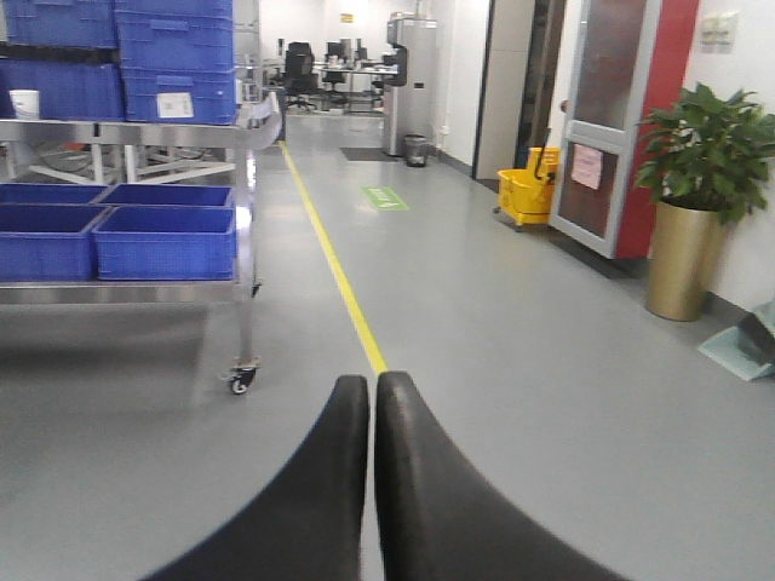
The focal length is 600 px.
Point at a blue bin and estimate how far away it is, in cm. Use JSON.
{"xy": [165, 242], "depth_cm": 182.6}
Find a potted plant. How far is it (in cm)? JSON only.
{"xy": [711, 144], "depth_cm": 250.3}
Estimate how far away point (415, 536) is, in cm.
6.6
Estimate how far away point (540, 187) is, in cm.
380.9
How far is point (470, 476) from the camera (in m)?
0.079
